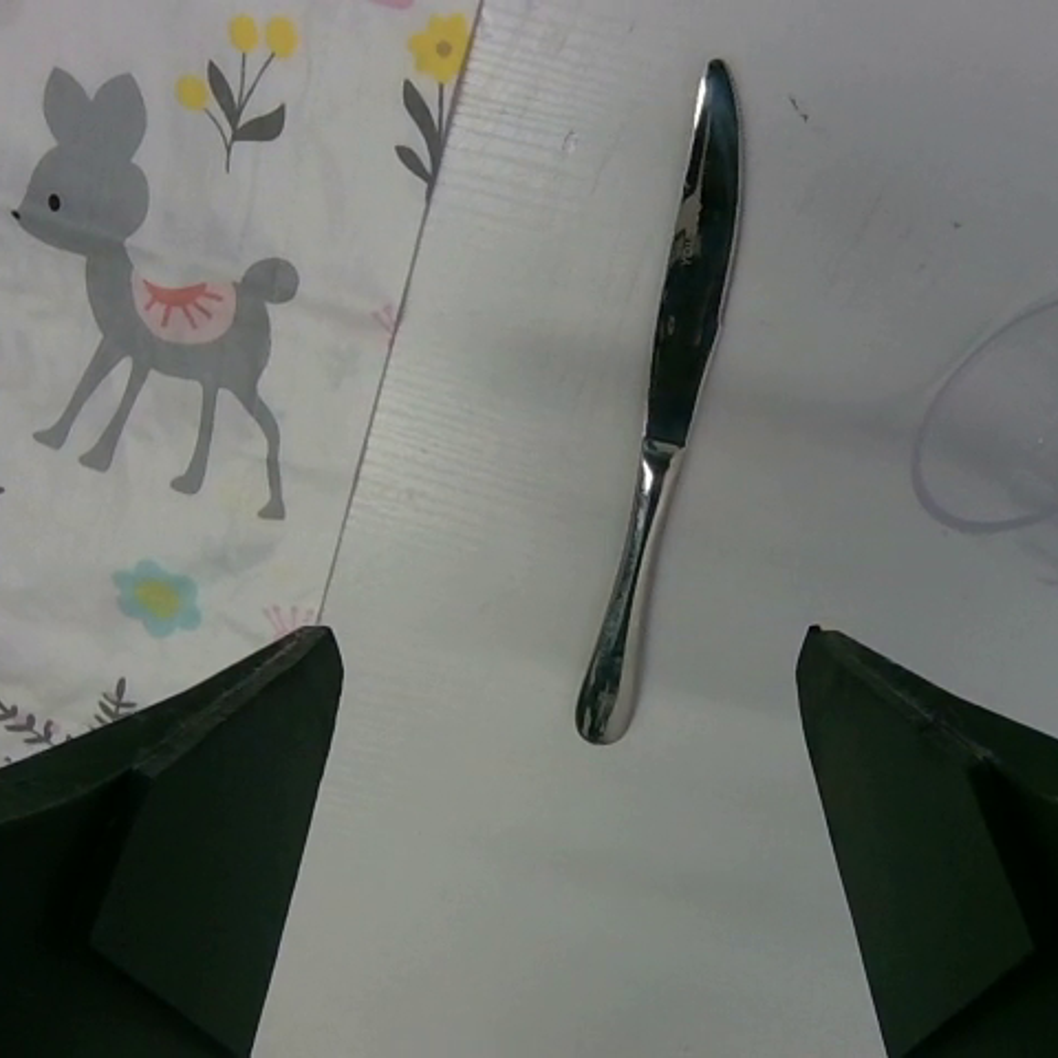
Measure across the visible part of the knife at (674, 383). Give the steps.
Real size ≈ 18.6 cm
Edges: (604, 743), (733, 86)
Apparent size = sqrt((733 - 604)^2 + (743 - 86)^2) = 670 px
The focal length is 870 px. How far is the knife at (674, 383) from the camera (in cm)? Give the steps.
Depth = focal length * real size / apparent size = 870 * 18.6 / 670 = 24.2 cm
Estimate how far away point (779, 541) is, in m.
0.244
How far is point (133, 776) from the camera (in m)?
0.083
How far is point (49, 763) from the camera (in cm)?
8.7
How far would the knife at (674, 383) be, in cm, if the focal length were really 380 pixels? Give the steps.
Depth = focal length * real size / apparent size = 380 * 18.6 / 670 = 10.5 cm
